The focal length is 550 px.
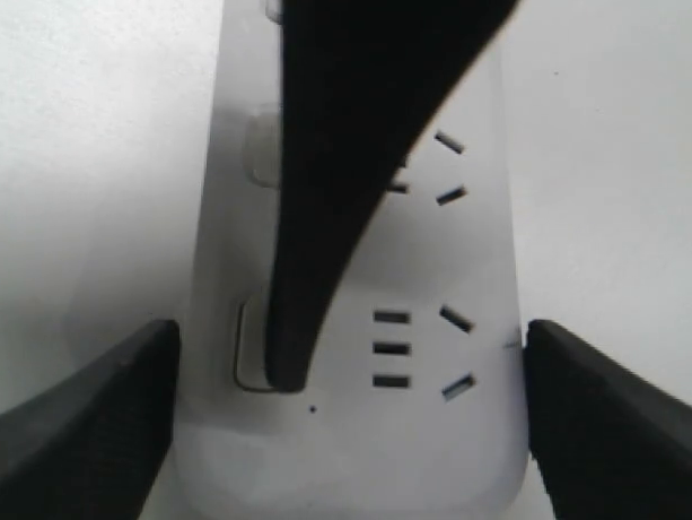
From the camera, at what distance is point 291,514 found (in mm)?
102

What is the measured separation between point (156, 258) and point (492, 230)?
0.259 feet

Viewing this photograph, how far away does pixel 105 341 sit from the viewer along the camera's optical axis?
126 mm

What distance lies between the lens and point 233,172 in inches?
4.62

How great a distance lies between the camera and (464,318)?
11.8cm

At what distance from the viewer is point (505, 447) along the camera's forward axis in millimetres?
112

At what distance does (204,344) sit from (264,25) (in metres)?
0.074

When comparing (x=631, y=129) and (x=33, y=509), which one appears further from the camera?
(x=631, y=129)

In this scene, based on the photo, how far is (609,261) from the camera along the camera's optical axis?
6.32 inches

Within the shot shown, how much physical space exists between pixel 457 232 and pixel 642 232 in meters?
0.076

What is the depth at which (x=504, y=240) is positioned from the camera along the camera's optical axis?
0.410ft

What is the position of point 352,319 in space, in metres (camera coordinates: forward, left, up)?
(0.113, -0.001, -0.012)

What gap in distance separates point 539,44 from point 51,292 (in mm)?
157

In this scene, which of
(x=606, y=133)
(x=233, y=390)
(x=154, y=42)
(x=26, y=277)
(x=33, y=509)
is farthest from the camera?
(x=606, y=133)

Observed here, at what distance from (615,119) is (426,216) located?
92 mm

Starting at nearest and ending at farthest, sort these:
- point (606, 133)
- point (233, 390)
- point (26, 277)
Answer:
point (233, 390) < point (26, 277) < point (606, 133)

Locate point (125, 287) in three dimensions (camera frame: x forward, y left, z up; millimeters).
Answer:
(130, 51, -6)

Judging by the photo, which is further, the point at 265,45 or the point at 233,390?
the point at 265,45

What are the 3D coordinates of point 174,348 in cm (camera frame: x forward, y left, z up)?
(11.7, 3.5, -1.8)

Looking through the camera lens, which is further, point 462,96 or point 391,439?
point 462,96

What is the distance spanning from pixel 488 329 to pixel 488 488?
3.1 centimetres

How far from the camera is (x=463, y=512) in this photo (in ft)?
0.353

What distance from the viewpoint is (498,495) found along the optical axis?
11.0 centimetres
